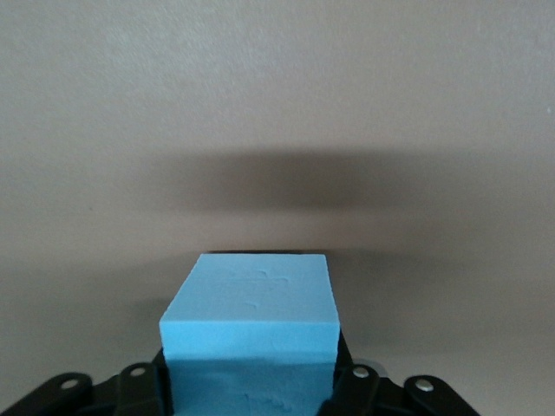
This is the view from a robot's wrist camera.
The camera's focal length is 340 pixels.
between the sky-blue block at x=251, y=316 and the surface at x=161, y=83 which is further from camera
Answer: The surface at x=161, y=83.
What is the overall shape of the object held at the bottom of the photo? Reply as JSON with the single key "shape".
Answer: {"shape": "rectangular block"}
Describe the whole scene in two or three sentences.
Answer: A light blue block sits at the bottom centre of the view, between the black parts of a gripper fitted with visible screws. Beyond it is a plain, greyish-beige surface with soft, dark shadows across it. Nothing else is in view.
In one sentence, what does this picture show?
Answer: The picture shows a light blue block between the black fingers of a gripper, in front of a plain greyish surface with blurred shadows.
